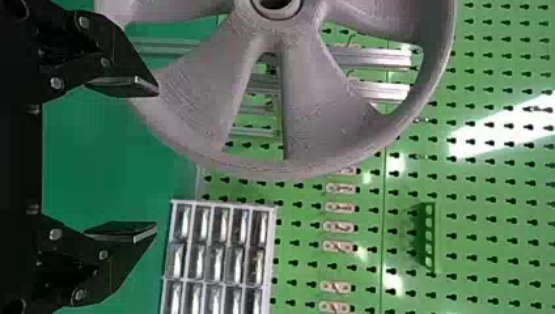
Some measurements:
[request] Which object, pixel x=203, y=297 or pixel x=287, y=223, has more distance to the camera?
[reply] pixel x=287, y=223
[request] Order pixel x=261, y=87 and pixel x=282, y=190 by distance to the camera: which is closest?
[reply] pixel x=261, y=87
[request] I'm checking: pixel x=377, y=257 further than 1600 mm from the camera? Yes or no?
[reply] no
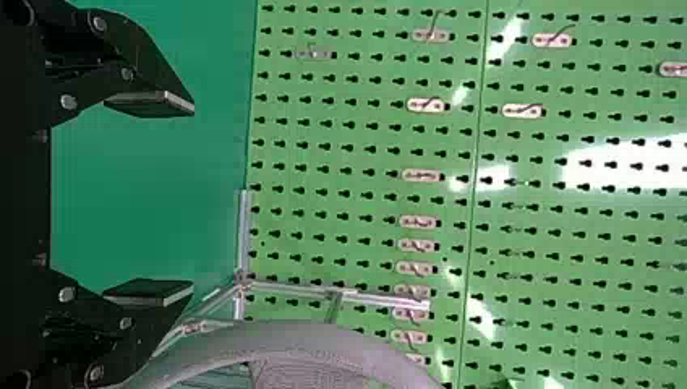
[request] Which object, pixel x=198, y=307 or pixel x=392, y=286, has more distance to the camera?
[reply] pixel x=392, y=286
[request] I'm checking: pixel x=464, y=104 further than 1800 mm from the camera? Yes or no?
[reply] no
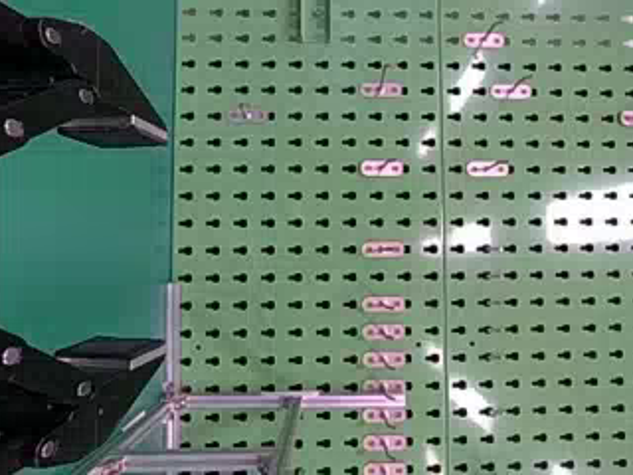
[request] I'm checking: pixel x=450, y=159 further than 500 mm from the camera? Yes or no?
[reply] yes
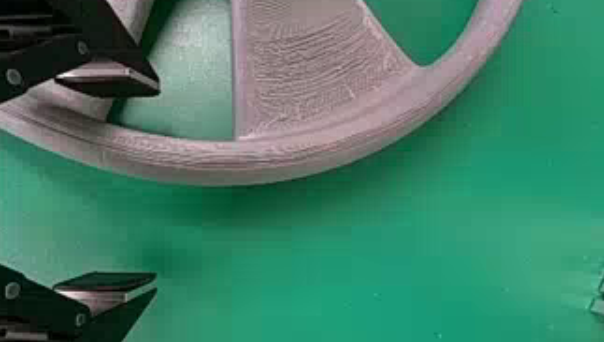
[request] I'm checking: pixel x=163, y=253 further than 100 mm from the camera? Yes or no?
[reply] yes
